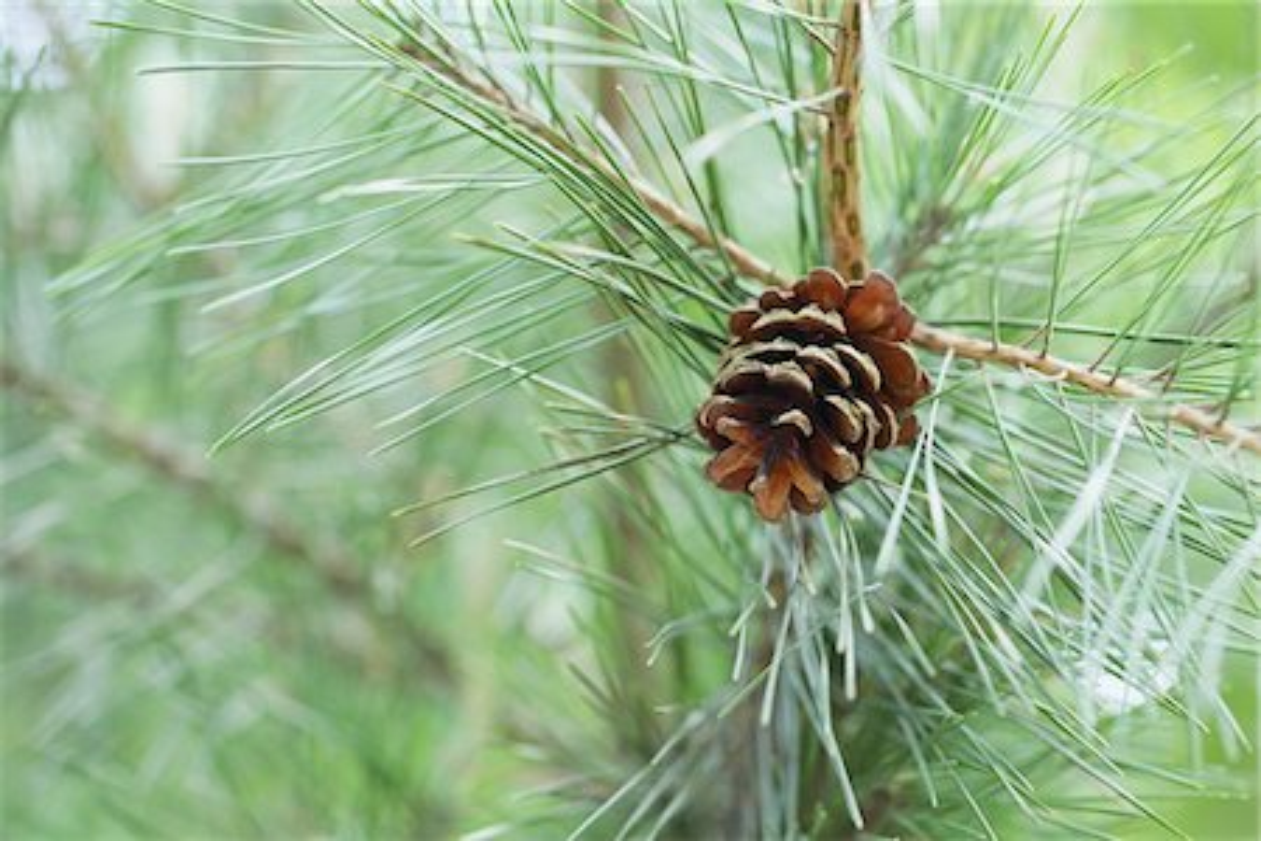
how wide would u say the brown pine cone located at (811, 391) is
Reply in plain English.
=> I'd put it at 3.8 centimeters.
